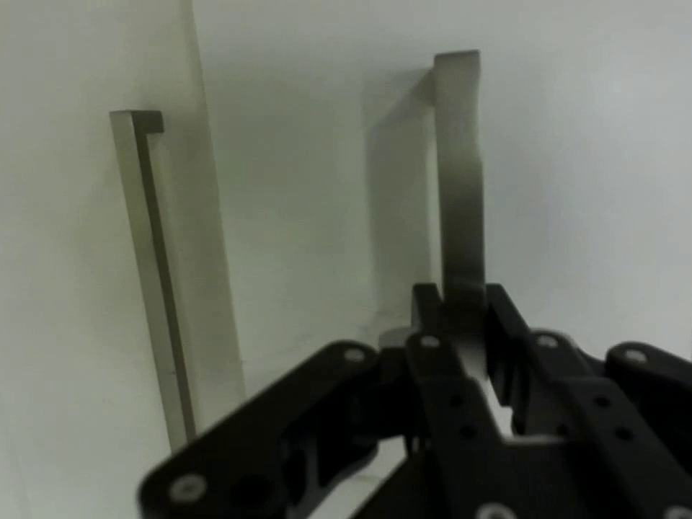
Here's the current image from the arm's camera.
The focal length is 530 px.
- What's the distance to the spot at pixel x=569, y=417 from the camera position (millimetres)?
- 93 mm
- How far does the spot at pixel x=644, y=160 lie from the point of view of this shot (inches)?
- 6.7 in
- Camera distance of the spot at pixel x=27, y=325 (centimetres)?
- 36.2 cm
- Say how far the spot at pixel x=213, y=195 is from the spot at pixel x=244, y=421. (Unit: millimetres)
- 236 mm
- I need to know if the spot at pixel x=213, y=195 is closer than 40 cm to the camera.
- Yes
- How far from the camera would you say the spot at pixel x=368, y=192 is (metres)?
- 0.181 m
